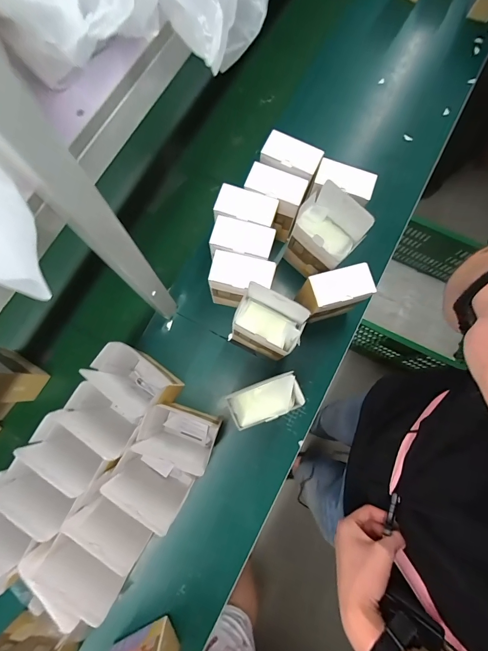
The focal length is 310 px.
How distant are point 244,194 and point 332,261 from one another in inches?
8.81

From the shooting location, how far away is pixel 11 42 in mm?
284

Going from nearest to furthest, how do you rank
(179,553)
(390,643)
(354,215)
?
(390,643)
(354,215)
(179,553)

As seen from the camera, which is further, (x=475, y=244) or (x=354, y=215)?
(x=475, y=244)

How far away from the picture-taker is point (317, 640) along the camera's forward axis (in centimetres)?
153.8

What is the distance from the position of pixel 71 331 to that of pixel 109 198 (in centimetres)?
37.6

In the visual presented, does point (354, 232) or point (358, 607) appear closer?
point (358, 607)

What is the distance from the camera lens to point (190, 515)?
0.673 m

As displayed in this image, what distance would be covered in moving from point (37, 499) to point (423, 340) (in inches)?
56.42

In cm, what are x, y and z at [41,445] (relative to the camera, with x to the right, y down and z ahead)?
(-33.3, 19.7, 51.7)

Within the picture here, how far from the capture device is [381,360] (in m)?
1.449

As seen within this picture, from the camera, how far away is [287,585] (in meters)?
1.685

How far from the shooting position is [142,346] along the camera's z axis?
75.9cm

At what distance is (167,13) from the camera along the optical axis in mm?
331

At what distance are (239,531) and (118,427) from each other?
34.8cm

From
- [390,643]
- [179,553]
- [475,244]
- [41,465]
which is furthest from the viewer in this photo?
[475,244]

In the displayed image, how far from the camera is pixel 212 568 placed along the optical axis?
643 millimetres

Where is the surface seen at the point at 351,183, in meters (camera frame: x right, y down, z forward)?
(0.223, -0.295, 0.654)

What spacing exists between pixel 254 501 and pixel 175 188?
74.5cm

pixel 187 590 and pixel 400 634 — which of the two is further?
pixel 187 590

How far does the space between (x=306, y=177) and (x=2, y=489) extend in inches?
30.27

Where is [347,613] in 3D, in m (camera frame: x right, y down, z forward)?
(0.121, 0.337, 0.368)

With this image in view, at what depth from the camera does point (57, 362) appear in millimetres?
732
